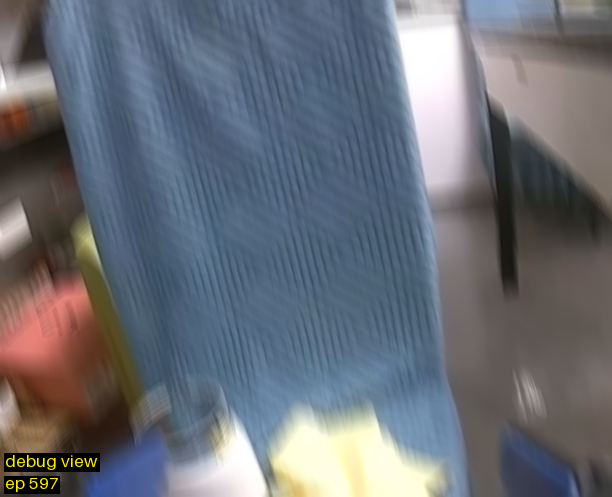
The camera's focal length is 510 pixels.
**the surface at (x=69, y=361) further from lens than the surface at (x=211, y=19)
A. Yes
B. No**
A

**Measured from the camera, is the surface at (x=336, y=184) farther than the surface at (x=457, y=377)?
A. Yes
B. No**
B

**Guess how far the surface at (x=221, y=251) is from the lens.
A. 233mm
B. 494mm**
B

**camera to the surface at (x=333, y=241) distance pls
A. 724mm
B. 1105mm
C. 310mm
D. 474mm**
D

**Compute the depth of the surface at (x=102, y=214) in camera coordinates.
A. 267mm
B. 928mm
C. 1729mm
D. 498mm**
D

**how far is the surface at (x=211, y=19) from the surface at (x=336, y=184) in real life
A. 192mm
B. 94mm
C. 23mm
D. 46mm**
A

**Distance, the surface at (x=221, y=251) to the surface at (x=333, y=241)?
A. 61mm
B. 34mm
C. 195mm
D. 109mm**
D

